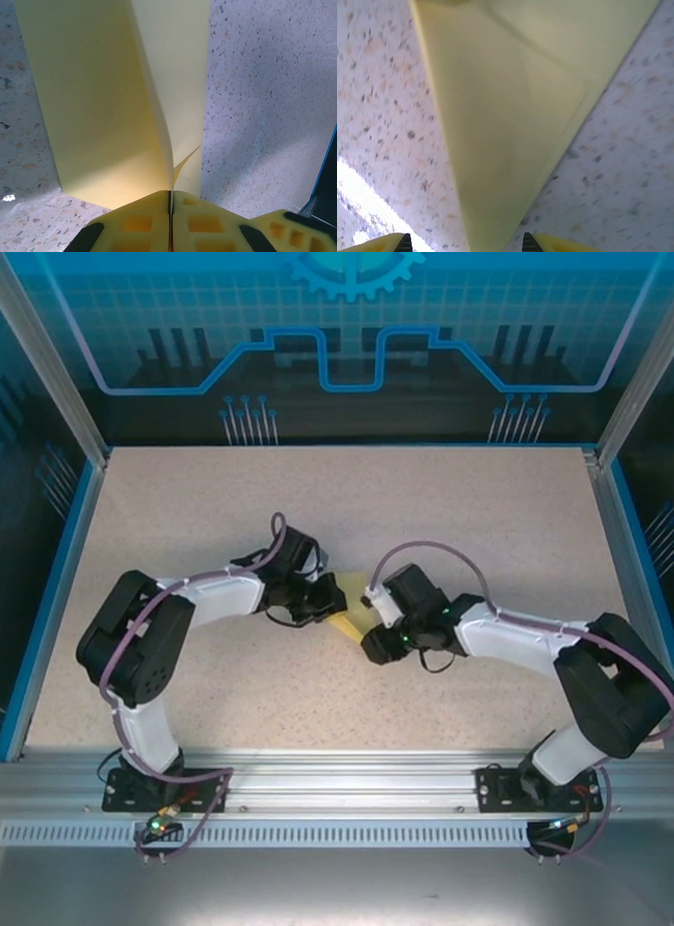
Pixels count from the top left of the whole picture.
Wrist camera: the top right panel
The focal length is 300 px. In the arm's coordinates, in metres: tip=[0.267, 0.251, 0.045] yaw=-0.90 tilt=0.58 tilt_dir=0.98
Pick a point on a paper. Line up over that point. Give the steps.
Paper: pixel (516, 104)
Where the gripper would land: (484, 225)
Offset right in the picture ~ 0.015 m
Offset up in the picture ~ 0.052 m
Picture right, in the arm's axes = (cos(yaw), sin(yaw)) = (cos(-0.90), sin(-0.90)) = (0.622, -0.783)
Picture up, in the arm's axes = (-sin(yaw), cos(yaw)) = (0.783, 0.622)
Move = offset right * picture right + offset up * picture up = 0.015 * (0.622, -0.783) + 0.052 * (0.783, 0.622) = (0.050, 0.021) m
Target = tip + move = (0.267, 0.251) + (0.050, 0.021) = (0.317, 0.272) m
Distance to move = sqrt(0.050**2 + 0.021**2) = 0.054 m
Already lined up (within 0.02 m)? 0.054 >= 0.02, so no
